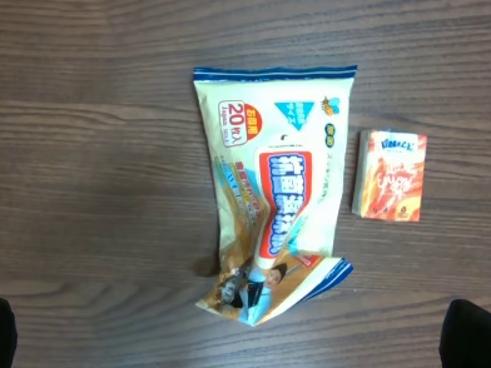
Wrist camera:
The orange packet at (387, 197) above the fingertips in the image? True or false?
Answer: True.
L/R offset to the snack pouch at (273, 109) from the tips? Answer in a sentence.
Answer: The arm's lateral step to align the jaws with the snack pouch at (273, 109) is 4 centimetres to the right.
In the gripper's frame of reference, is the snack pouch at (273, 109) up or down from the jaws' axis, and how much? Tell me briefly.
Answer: You'd move 2 centimetres down.
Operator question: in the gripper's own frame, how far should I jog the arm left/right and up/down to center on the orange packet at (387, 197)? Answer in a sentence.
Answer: The gripper should go 14 centimetres to the right and 9 centimetres down.
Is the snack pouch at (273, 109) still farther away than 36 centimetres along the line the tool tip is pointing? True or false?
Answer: False
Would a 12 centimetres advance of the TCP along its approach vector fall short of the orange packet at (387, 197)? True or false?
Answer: True
